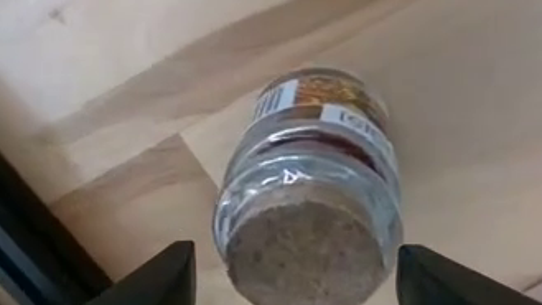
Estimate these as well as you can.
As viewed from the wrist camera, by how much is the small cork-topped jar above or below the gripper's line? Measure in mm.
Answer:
16 mm up
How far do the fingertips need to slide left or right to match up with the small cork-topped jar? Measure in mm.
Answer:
3 mm right
